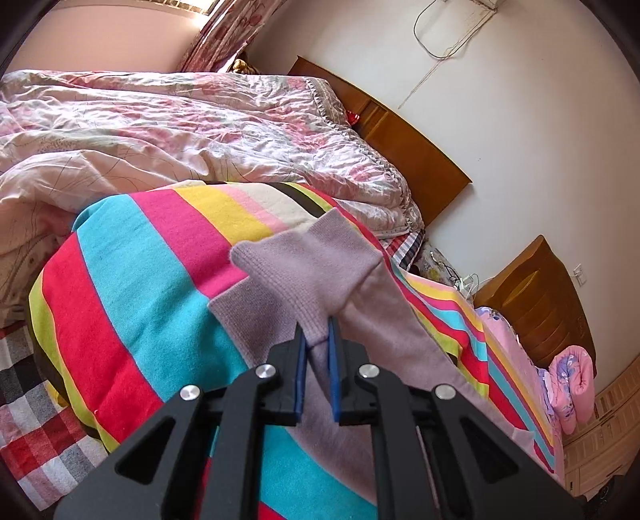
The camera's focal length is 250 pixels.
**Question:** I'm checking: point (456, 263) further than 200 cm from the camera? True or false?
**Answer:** false

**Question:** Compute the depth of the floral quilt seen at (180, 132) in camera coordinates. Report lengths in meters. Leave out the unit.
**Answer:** 0.395

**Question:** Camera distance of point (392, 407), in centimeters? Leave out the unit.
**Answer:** 6.0

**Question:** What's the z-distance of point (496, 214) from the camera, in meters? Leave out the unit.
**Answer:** 1.307

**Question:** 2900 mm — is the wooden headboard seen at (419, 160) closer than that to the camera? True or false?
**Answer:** true

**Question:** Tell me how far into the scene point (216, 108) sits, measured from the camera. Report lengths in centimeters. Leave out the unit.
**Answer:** 81.1

